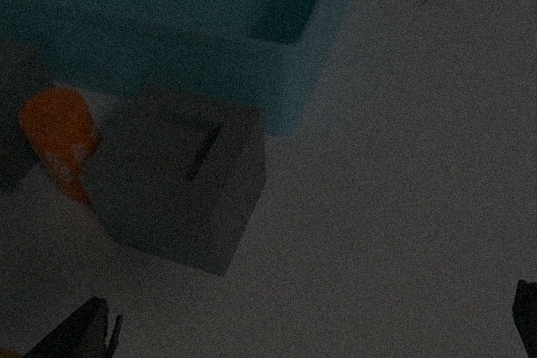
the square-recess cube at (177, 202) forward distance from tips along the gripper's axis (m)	0.17
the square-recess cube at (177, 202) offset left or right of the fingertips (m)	left: 0.05
